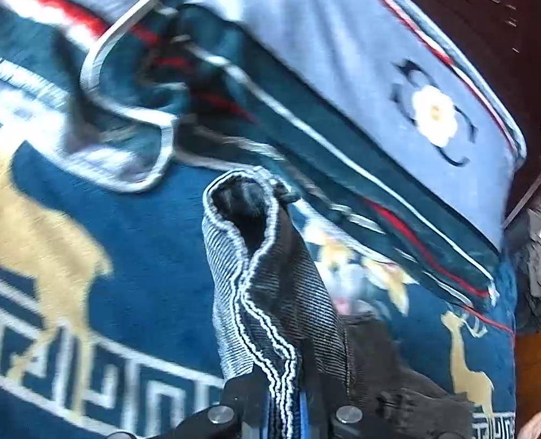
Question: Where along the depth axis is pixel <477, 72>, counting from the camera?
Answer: 51.5 centimetres

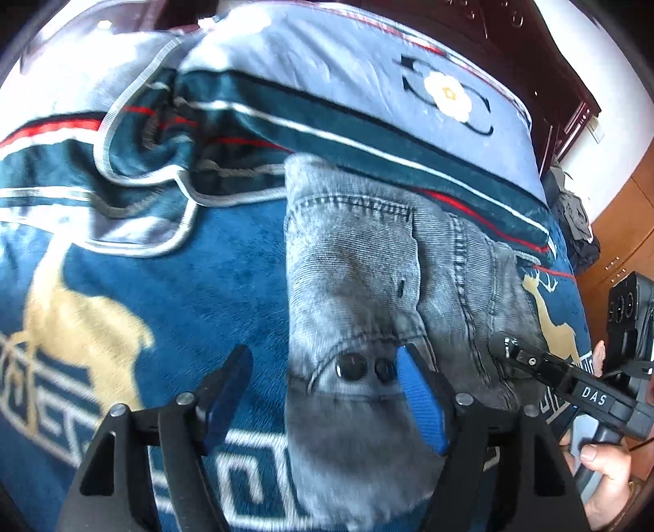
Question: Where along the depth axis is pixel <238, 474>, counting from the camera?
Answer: 10.6 centimetres

